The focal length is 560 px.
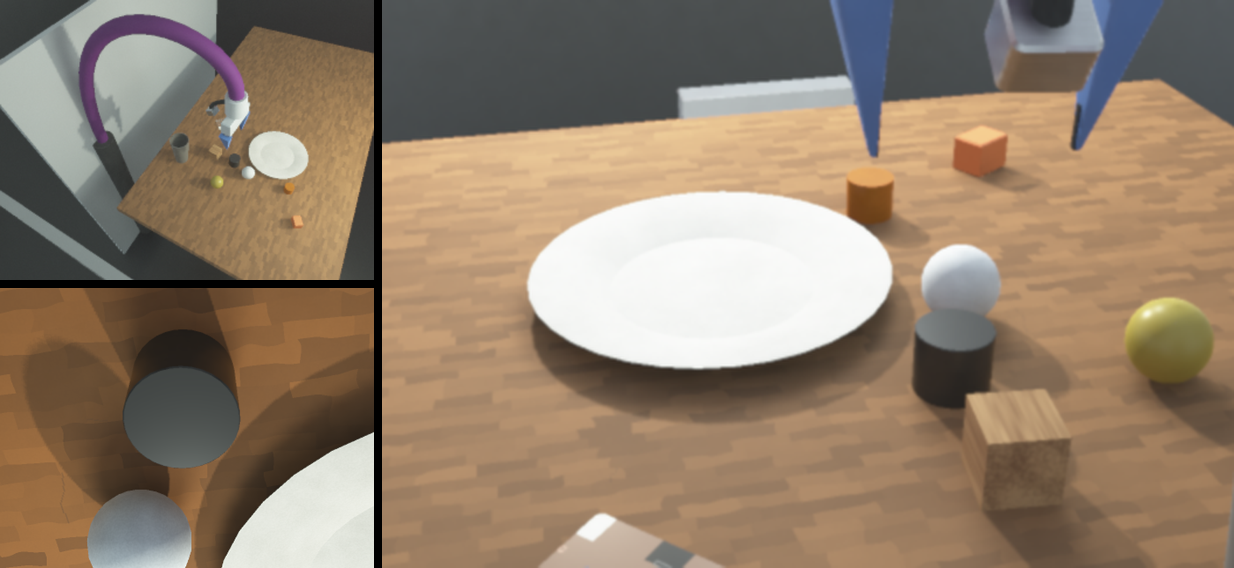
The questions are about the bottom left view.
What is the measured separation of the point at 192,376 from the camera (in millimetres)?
179

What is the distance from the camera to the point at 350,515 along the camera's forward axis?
0.800 feet

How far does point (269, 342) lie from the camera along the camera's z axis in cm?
20.9

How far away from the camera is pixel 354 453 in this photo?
0.216 m

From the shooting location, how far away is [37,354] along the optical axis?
21.4cm

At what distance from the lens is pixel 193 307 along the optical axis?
7.99 inches

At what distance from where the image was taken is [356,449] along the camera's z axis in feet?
0.705

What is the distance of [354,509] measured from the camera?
0.790 feet

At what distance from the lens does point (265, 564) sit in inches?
9.86
